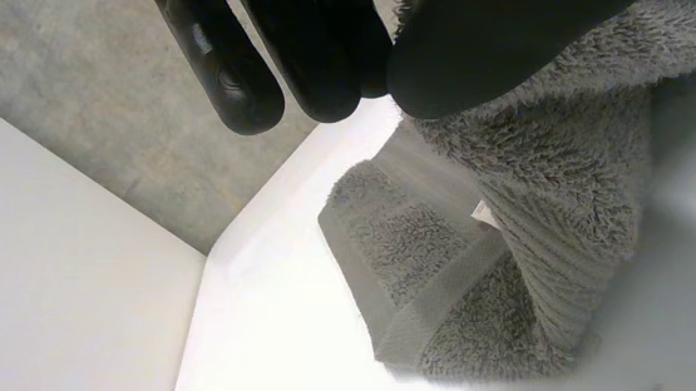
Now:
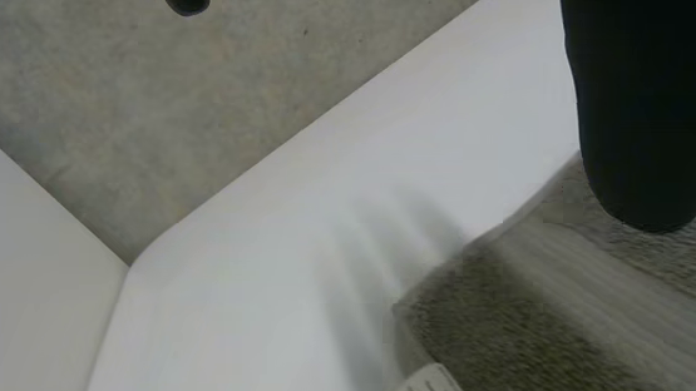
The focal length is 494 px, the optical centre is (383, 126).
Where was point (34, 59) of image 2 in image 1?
[92, 93]
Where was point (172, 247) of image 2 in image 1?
[237, 232]
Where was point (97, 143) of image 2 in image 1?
[158, 155]
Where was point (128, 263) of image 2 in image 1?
[205, 254]
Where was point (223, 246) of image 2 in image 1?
[275, 221]
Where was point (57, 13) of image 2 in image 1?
[101, 50]
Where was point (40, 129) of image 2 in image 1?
[110, 151]
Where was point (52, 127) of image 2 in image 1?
[119, 148]
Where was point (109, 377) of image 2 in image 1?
[198, 340]
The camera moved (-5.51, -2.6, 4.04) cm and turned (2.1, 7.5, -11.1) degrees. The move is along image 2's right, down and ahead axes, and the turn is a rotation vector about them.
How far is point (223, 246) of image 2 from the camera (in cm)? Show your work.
Same point in image 1: (275, 221)
Lens distortion: small
With the camera's turn undone = (275, 221) rotated by (-2.1, -7.5, 11.1) degrees = (185, 214)
Parallax in x = 185 - 223 = -38 px
Pixels from centre = 185 - 383 = -198 px
Depth = (focal length * move right - pixels from centre * move ahead) / parallax = (494 * (-5.51) - (-198) * 4.04) / (-38) = (-2721.94 - (-799.92)) / (-38) = -1922.02 / (-38) = 50.6 cm
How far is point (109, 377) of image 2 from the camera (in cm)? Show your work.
Same point in image 1: (198, 340)
Lens distortion: small
With the camera's turn undone = (198, 340) rotated by (-2.1, -7.5, 11.1) degrees = (73, 327)
Parallax in y = 327 - 377 = -50 px
Pixels from centre = 327 - 126 = 201 px
Depth = (focal length * move down - pixels from centre * move ahead) / parallax = (494 * (-2.6) - 201 * 4.04) / (-50) = (-1284.4 - 812.04) / (-50) = -2096.44 / (-50) = 41.9 cm
